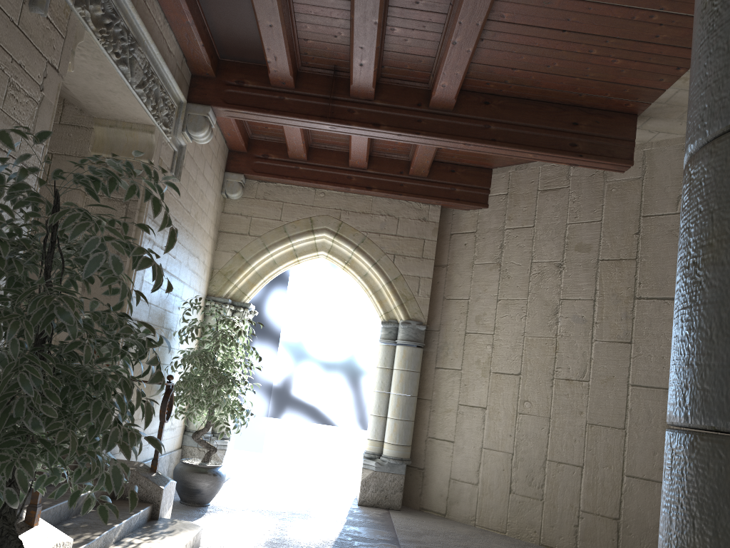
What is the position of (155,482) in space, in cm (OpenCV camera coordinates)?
(-128, 110, 386)

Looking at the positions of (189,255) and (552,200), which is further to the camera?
(552,200)

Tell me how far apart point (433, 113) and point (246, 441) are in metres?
8.66

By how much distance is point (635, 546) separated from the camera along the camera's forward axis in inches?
183

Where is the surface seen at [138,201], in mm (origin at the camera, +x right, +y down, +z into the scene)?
(-1459, -656, 4072)

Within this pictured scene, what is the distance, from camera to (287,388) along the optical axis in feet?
25.6

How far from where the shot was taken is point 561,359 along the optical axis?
5308 mm

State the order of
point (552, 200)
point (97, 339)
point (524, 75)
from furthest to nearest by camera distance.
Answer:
point (552, 200), point (524, 75), point (97, 339)

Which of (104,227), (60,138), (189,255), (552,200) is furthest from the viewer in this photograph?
(552,200)

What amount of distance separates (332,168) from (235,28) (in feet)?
6.69

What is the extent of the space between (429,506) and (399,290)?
6.74 ft

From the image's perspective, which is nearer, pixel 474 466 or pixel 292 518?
pixel 292 518

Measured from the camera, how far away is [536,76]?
436 cm

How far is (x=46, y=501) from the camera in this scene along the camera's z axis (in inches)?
122

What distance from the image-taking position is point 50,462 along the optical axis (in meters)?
1.62

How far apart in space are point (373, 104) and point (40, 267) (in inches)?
136

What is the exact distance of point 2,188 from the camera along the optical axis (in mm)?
1760

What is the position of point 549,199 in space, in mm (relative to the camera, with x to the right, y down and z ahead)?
(1655, -933, 5670)

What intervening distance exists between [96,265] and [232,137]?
14.8 ft

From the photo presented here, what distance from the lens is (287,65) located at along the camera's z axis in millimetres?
4304

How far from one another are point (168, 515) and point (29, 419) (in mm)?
2845

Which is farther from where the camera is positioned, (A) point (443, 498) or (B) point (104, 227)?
(A) point (443, 498)

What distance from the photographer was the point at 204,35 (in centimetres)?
422
